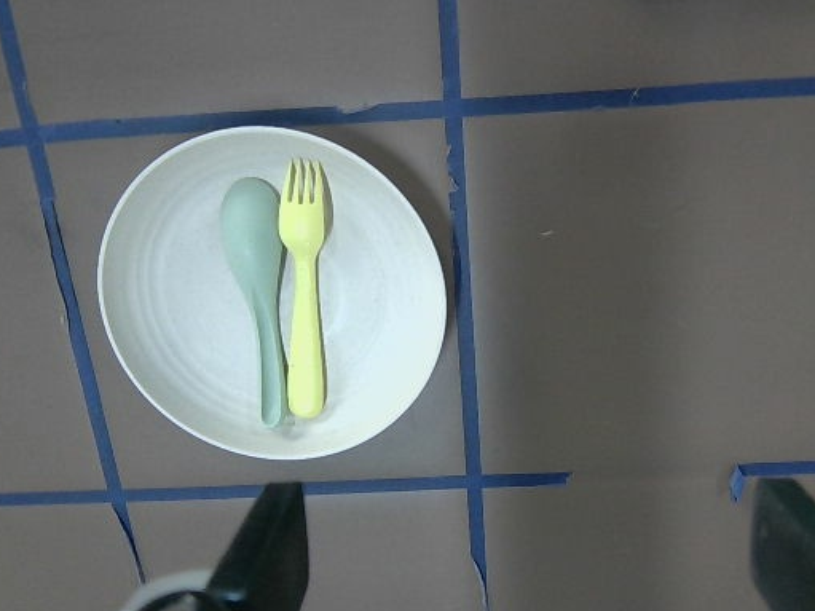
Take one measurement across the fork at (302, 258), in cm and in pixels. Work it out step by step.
True size ~ 15.4 cm
Opposite edges: (302, 160), (302, 417)
Apparent size = 417 - 160 = 257 px
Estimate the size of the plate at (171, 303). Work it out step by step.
True size ~ 19.8 cm
Opposite edges: (146, 167), (396, 418)
Apparent size = sqrt((396 - 146)**2 + (418 - 167)**2) = 354 px
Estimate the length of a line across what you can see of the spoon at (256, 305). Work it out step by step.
True size ~ 14.7 cm
Opposite edges: (247, 179), (266, 424)
Apparent size = sqrt((266 - 247)**2 + (424 - 179)**2) = 246 px
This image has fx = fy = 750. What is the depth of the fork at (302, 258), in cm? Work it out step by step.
Distance = focal length * true size / apparent size = 750 * 15.4 / 257 = 44.9 cm
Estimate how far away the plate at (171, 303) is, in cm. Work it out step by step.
Distance = focal length * true size / apparent size = 750 * 19.8 / 354 = 41.9 cm
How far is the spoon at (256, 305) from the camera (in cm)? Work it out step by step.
Distance = focal length * true size / apparent size = 750 * 14.7 / 246 = 44.8 cm
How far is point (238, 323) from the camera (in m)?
0.453
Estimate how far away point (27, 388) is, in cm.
47.5
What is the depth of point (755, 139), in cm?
41.5
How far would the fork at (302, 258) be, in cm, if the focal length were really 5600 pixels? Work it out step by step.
Distance = focal length * true size / apparent size = 5600 * 15.4 / 257 = 335.6 cm
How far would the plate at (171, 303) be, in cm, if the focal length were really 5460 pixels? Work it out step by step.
Distance = focal length * true size / apparent size = 5460 * 19.8 / 354 = 305.4 cm
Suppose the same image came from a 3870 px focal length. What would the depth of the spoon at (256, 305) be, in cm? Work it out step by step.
Distance = focal length * true size / apparent size = 3870 * 14.7 / 246 = 231.3 cm
